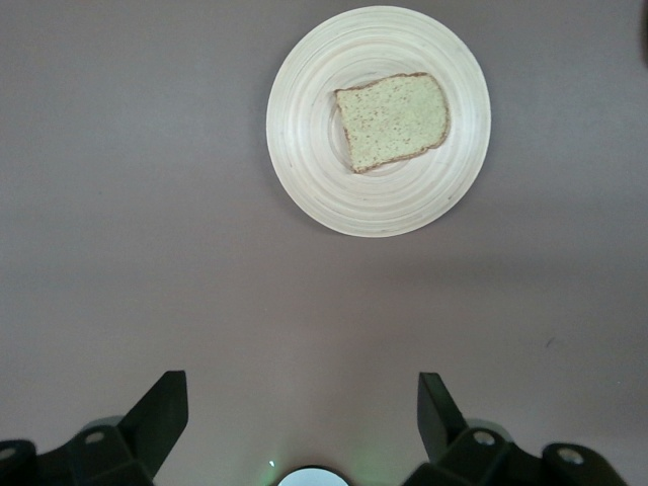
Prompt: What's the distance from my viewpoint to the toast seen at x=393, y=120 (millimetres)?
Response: ~537 millimetres

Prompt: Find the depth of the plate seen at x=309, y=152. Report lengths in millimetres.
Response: ~562 millimetres

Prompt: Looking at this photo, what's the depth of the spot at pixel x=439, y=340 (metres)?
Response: ~0.63 metres

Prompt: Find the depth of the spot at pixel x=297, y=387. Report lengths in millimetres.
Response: ~661 millimetres

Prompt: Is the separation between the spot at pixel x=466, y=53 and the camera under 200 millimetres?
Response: no

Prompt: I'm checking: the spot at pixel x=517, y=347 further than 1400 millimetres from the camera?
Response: no

